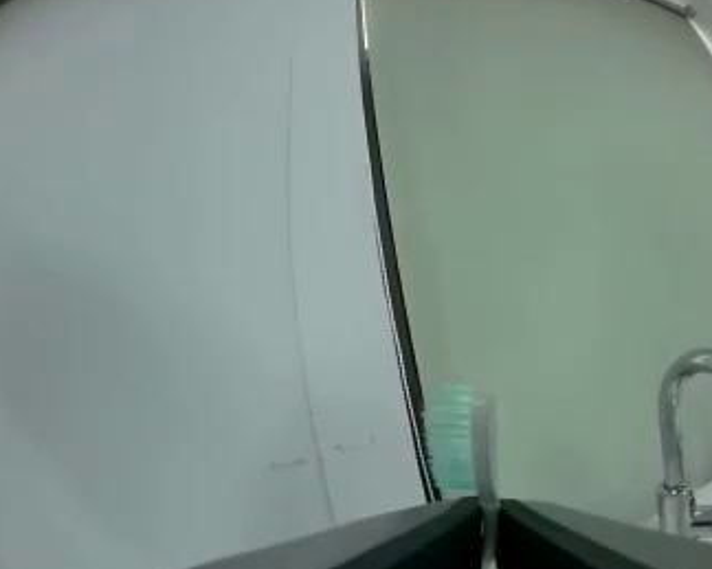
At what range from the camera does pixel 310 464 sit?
1.047ft

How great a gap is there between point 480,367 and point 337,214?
315 millimetres

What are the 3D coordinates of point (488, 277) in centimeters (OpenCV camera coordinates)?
(22.2, -1.6, 53.8)

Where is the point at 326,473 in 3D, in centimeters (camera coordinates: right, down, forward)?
(-4.0, 18.6, 31.4)

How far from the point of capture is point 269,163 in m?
0.436

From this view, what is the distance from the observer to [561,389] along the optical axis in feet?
1.522

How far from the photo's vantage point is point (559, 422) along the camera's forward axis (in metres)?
0.446

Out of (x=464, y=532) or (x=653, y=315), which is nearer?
(x=464, y=532)

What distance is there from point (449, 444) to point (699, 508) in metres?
0.382

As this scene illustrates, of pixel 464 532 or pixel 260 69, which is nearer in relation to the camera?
pixel 464 532

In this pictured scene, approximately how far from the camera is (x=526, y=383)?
1.557ft

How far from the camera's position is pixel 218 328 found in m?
0.376

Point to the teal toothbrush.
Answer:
[466, 438]

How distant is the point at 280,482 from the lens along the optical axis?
0.317 m

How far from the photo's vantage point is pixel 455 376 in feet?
1.605

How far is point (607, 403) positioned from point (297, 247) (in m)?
0.563

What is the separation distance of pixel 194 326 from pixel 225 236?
0.348 ft

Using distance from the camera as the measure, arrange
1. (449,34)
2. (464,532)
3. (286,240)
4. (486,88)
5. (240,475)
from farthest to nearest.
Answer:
(449,34) → (486,88) → (286,240) → (240,475) → (464,532)
